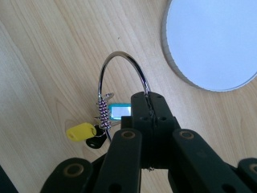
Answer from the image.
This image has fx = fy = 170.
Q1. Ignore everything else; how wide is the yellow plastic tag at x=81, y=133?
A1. 2.2 centimeters

